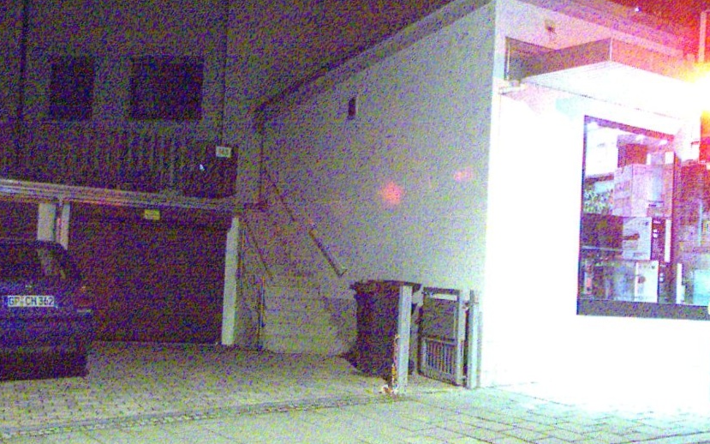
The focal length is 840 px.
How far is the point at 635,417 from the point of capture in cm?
790

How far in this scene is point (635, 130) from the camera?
39.7ft

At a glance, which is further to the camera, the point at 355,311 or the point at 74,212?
the point at 74,212

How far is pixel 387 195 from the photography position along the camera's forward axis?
1136 centimetres

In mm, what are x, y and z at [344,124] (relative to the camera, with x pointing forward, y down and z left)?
(12775, -1389, 192)

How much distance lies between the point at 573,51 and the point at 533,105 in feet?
3.48

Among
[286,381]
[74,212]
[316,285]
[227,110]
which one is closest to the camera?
[286,381]

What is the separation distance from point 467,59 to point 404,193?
74.6 inches

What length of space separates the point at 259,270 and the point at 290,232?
1.42m

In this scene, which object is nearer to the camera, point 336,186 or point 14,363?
point 14,363

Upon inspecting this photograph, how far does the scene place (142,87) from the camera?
19582 mm

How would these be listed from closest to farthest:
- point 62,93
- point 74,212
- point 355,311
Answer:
point 355,311
point 74,212
point 62,93

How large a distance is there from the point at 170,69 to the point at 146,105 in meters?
1.61

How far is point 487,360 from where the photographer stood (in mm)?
9359

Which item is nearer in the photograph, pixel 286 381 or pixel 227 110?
pixel 286 381

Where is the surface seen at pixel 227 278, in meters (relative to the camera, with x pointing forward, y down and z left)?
(13.71, 0.88, 2.10)

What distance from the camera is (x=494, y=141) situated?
9.48 m

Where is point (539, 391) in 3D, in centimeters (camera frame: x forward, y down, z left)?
(879, 162, -179)

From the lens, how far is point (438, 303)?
31.3 ft

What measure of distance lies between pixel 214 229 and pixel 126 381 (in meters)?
5.87

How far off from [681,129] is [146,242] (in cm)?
749

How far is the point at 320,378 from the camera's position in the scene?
343 inches

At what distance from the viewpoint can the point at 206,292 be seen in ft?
44.3
